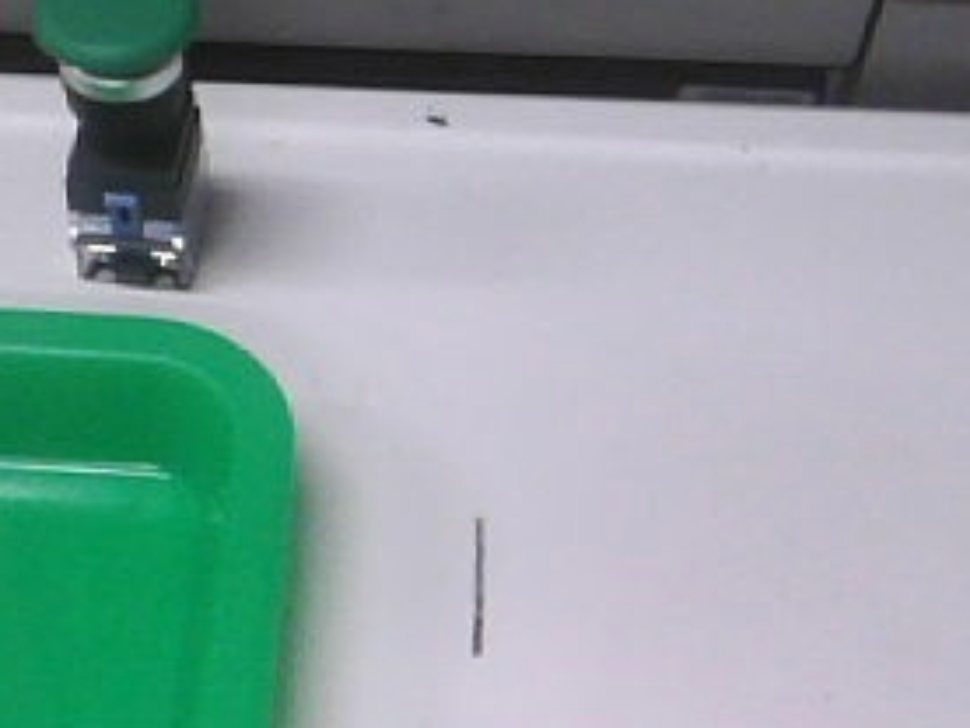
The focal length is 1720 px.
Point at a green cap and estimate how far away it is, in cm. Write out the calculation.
Position in the image: (120, 15)
Edges: (36, 14), (197, 14)
Size in pixels = 197 - 36 = 161 px
Physical size: about 3.6 cm
Distance from the camera = focal length * physical size / size in pixels = 1720 * 3.6 / 161 = 38.5 cm
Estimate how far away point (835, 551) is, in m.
0.399
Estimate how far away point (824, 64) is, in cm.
48.5
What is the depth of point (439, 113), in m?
0.479
